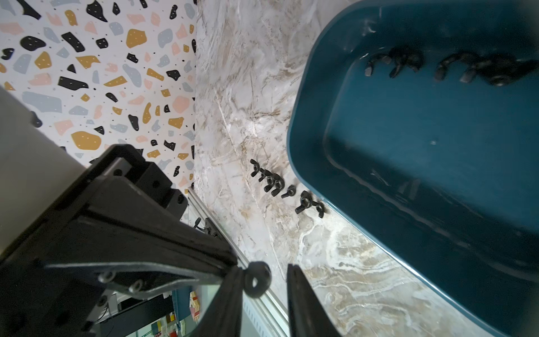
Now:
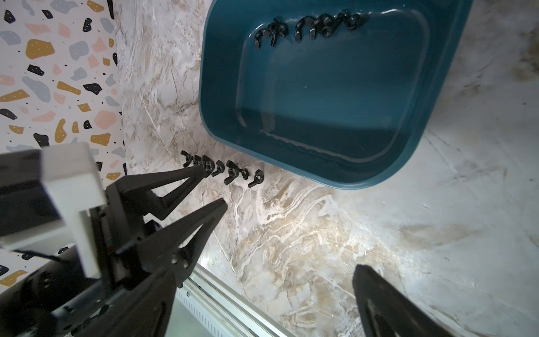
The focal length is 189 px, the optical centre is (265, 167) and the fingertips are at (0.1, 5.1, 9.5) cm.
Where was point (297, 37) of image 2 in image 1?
[439, 75]
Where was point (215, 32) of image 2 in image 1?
[325, 52]
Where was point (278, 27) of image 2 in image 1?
[409, 56]
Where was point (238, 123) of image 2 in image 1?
[327, 162]
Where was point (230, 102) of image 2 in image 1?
[318, 132]
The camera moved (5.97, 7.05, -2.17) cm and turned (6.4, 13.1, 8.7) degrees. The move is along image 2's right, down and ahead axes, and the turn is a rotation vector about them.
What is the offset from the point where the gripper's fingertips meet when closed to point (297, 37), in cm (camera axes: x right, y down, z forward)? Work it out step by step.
Match in image 1: (439, 75)
Lens distortion: small
Corrected for the turn = (439, 75) rotated by (-6.4, -13.1, -8.7) degrees = (356, 94)
Disparity in x = 356 - 297 = 59 px
Pixels from centre = 356 - 265 = 91 px
Depth = (focal length * move right - pixels from centre * move ahead) / disparity = (189 * 5.97 - 91 * (-2.17)) / 59 = (1128.33 - (-197.47)) / 59 = 1325.8 / 59 = 22.5 cm
Right of the camera ~ 3.9 cm
Down from the camera ~ -14.4 cm
Offset = (right, down, depth) - fingertips = (3.9, -14.4, 22.5) - (0.1, 5.1, 9.5) = (3.8, -19.5, 13.0) cm
Between the fingers? no
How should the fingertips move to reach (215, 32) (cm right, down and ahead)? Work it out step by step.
Match in image 1: (325, 52)
Lens distortion: small
Corrected for the turn = (325, 52) rotated by (-6.4, -13.1, -8.7) degrees = (263, 79)
Disparity in x = 263 - 215 = 48 px
Pixels from centre = 263 - 265 = -2 px
Depth = (focal length * move right - pixels from centre * move ahead) / disparity = (189 * 5.97 - (-2) * (-2.17)) / 48 = (1128.33 - 4.34) / 48 = 1123.99 / 48 = 23.4 cm
Right of the camera ~ -6.2 cm
Down from the camera ~ -15.6 cm
Offset = (right, down, depth) - fingertips = (-6.2, -15.6, 23.4) - (0.1, 5.1, 9.5) = (-6.3, -20.7, 13.9) cm
Between the fingers? no
